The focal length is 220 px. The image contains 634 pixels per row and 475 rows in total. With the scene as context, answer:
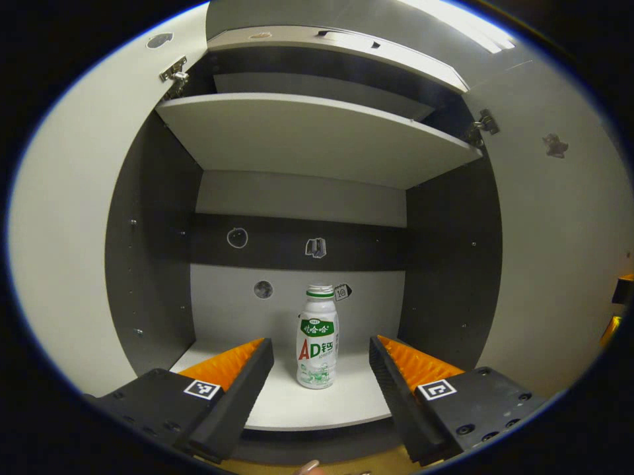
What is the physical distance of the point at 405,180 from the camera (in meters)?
0.440

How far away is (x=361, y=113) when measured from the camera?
0.729 ft

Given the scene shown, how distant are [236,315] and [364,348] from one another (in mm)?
307

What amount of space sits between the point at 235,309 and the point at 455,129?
620 mm

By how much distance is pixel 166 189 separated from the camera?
260 millimetres

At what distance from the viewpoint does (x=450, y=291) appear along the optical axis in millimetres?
329

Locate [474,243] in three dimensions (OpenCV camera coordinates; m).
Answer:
(0.263, 0.011, 0.282)

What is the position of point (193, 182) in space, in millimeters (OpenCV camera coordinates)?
(-255, -130, 369)

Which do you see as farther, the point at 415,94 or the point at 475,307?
the point at 415,94

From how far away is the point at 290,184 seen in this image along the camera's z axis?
0.446 metres

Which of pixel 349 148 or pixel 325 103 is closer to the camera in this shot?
pixel 325 103

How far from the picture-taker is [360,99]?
0.362m

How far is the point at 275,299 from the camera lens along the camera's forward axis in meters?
0.422

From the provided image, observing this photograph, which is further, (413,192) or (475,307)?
(413,192)

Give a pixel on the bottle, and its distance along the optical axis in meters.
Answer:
[317, 342], 0.257 meters

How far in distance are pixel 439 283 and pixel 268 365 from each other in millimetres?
363

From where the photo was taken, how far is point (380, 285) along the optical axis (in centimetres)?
46.7

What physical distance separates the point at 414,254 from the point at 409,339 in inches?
9.36
